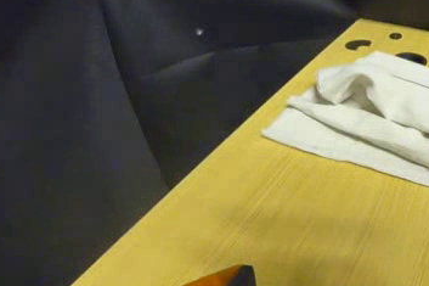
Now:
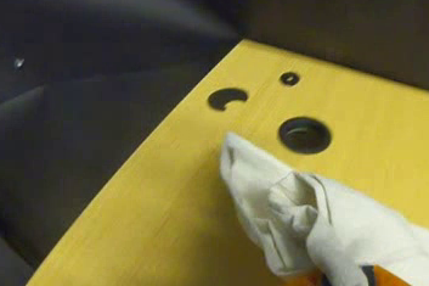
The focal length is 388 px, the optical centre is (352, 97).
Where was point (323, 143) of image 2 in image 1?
[423, 65]
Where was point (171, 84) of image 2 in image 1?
[311, 48]
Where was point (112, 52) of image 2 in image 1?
[270, 26]
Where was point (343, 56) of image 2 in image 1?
[428, 22]
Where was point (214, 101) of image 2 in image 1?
[349, 46]
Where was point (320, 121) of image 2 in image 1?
[418, 54]
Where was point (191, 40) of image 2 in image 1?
[325, 19]
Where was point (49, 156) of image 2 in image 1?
[212, 103]
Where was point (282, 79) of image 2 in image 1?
[391, 36]
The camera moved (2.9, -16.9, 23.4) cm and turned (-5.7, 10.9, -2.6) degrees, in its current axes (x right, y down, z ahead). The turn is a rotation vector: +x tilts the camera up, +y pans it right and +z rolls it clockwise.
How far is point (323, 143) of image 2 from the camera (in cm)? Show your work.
In image 1: (423, 65)
Lens distortion: too large to triangulate
Estimated depth ≈ 38.6 cm
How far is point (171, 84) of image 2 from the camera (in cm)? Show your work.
In image 1: (311, 48)
Lens distortion: too large to triangulate
Estimated depth ≈ 49.7 cm
